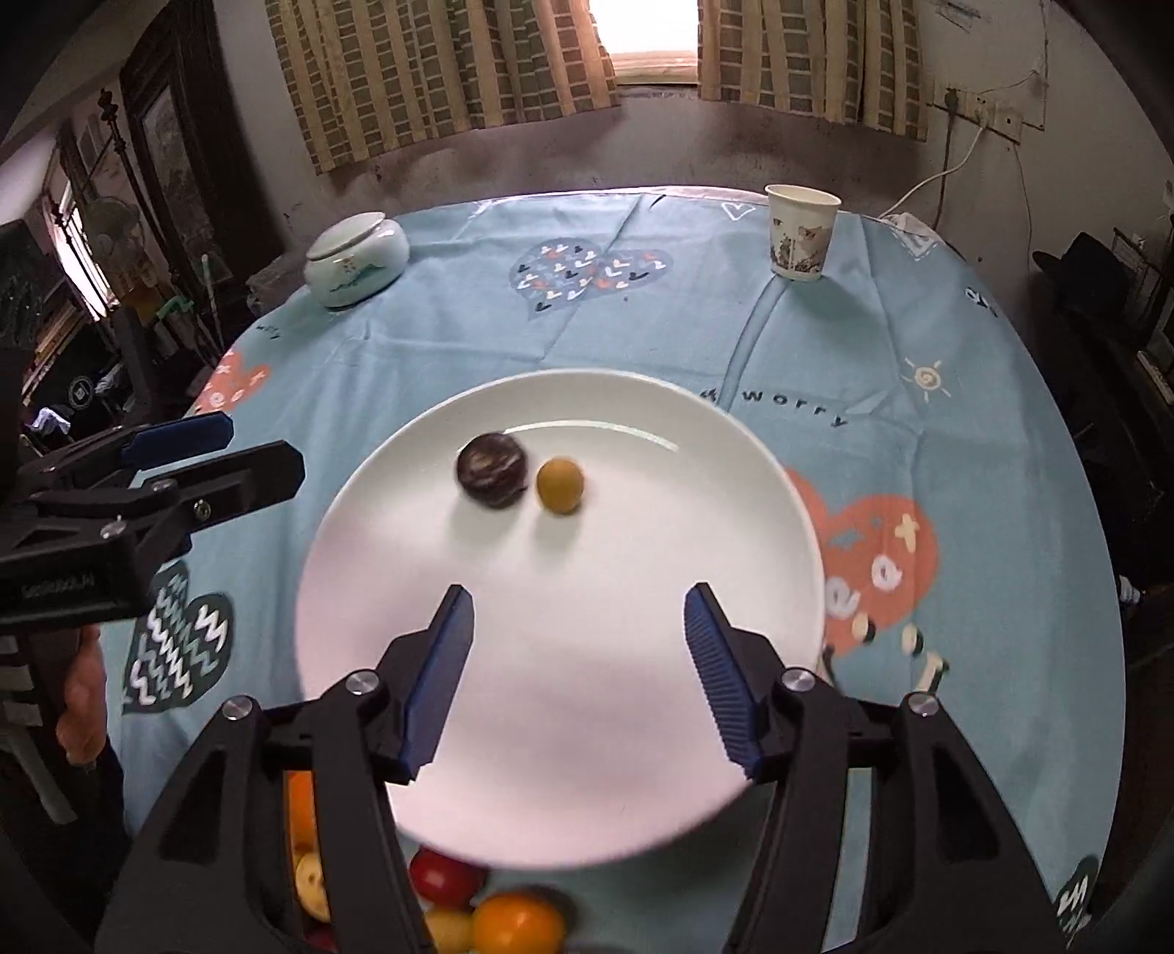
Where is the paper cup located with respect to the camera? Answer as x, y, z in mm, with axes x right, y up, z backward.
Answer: 194, 219, -320
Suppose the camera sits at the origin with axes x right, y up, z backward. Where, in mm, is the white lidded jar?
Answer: -254, 251, -423
